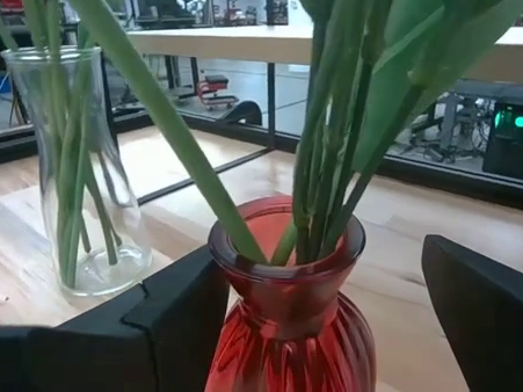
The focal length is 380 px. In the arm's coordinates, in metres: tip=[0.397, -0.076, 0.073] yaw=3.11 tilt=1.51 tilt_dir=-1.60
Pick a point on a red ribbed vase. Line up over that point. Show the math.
Red ribbed vase: pixel (290, 311)
Where the gripper would land: below the image
Offset right in the image ~ -0.011 m
Offset up in the image ~ -0.019 m, ignoring height (the point only appears above the landing spot because of the viewpoint)
Image right, in the arm's axes = (cos(yaw), sin(yaw)) = (cos(3.11), sin(3.11)) = (-1.000, 0.032)
Image up, in the arm's axes = (-sin(yaw), cos(yaw)) = (-0.032, -1.000)
Move = offset right * image right + offset up * image up = -0.011 * (-1.000, 0.032) + (-0.019) * (-0.032, -1.000) = (0.012, 0.019) m
Target = tip + move = (0.397, -0.076) + (0.012, 0.019) = (0.409, -0.057) m
Distance to move = sqrt(0.012**2 + 0.019**2) = 0.022 m
Lined up before the move (within 0.02 m)? 0.022 >= 0.02, so no
